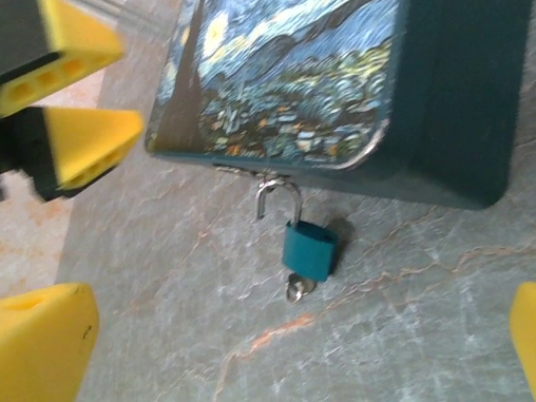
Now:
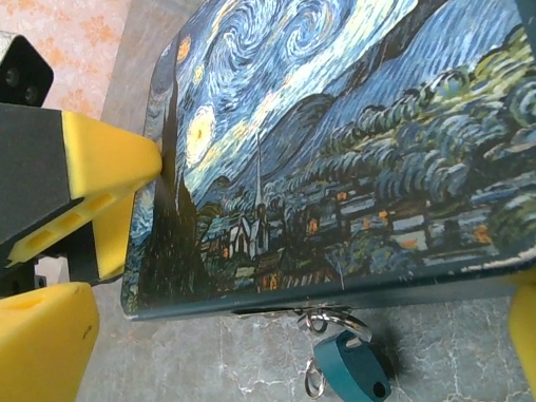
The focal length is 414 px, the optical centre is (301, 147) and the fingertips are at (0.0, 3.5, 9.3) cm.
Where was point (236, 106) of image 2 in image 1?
[242, 21]
